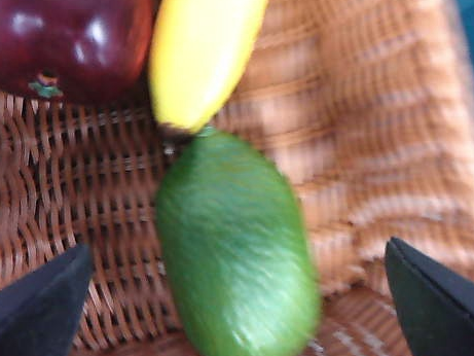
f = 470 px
Measured along the approach axis, the fingertips are short of the brown woven wicker basket at <366, 101> by eighty millimetres.
The left/right gap between the gripper fingers and the brown woven wicker basket at <366, 101> measures fifty-one millimetres right.
In its own frame, the gripper should go toward the yellow banana at <213, 7> by eleven millimetres left and fifty-seven millimetres up.
Seen from the wrist camera, the dark green bumpy oval avocado at <239, 254> sits off the gripper axis vertically, at fourteen millimetres down.
The approach-axis offset between the TCP and the dark green bumpy oval avocado at <239, 254> is twenty millimetres.
